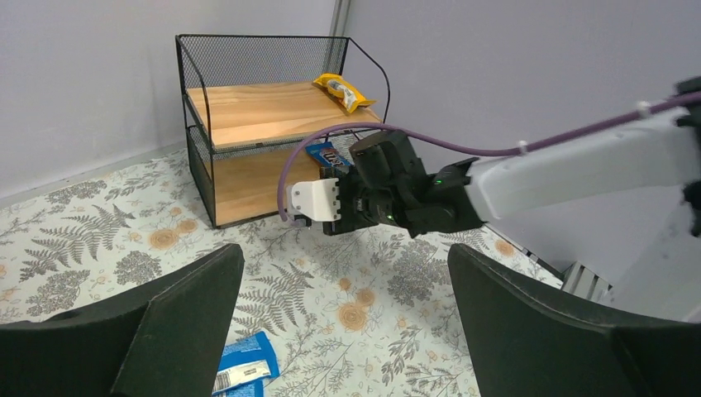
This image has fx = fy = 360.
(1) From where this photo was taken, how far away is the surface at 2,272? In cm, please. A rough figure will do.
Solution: 46 cm
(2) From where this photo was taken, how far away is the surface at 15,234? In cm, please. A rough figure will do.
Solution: 50 cm
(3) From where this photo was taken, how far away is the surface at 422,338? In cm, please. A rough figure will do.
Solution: 53 cm
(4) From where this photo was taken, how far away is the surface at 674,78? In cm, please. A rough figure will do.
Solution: 53 cm
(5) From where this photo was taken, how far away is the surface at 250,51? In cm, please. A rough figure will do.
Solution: 56 cm
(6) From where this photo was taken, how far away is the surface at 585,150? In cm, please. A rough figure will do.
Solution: 30 cm
